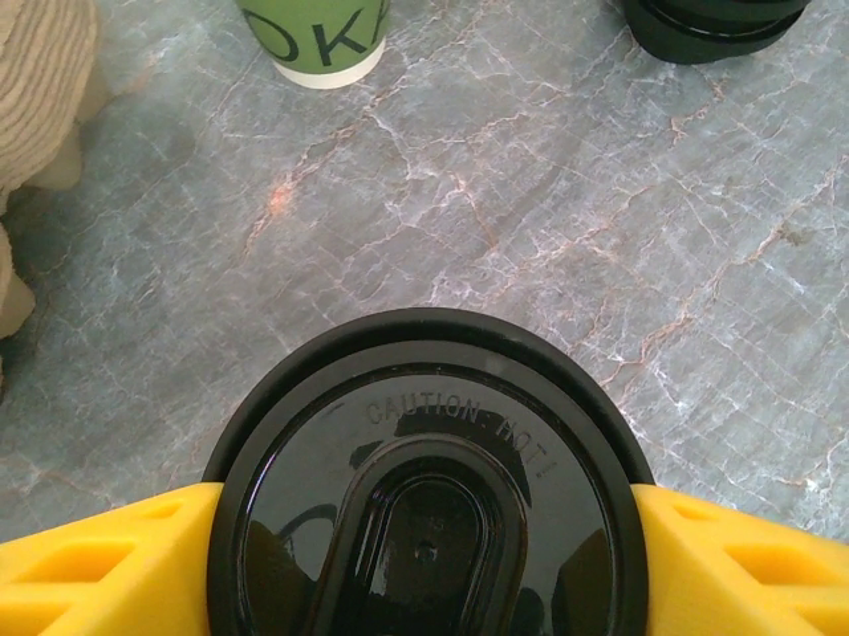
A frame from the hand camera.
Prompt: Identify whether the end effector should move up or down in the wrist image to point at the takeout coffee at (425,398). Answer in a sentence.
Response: I'd say up.

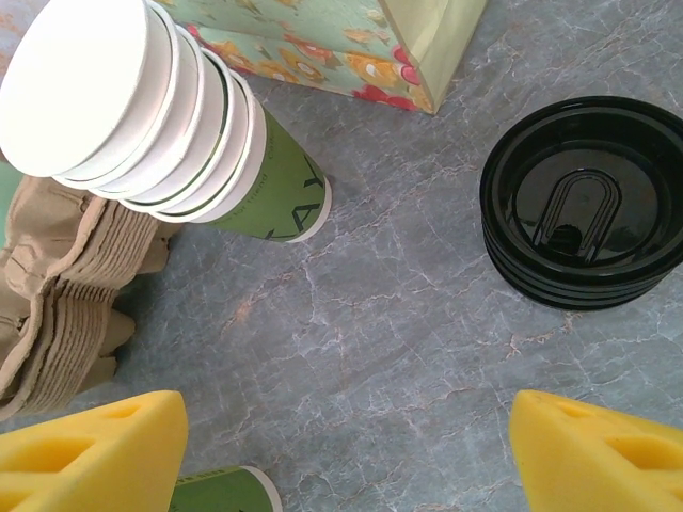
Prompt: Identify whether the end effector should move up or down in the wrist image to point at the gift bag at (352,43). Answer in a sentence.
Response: I'd say up.

